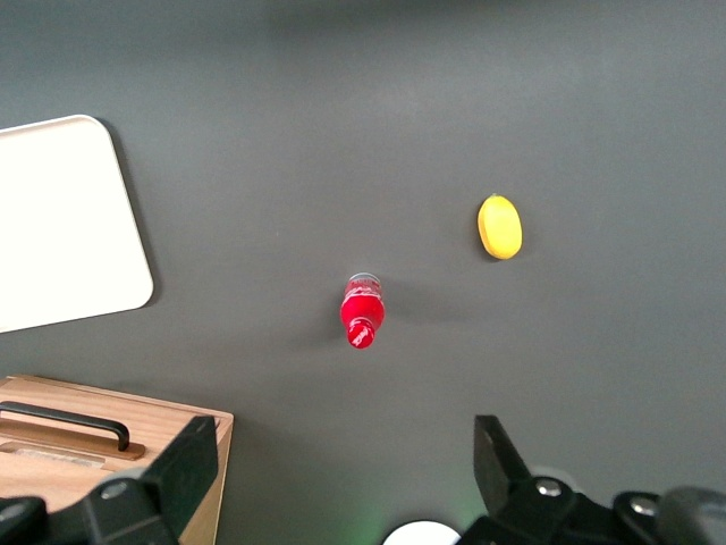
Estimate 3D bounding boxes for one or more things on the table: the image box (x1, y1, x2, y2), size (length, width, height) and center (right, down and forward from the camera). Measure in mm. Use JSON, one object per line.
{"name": "red bottle", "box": [340, 272, 385, 350], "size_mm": [45, 39, 193], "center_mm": [0, 34, 518]}
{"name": "yellow lemon", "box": [478, 194, 522, 260], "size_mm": [78, 51, 40], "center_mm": [178, -61, 577]}

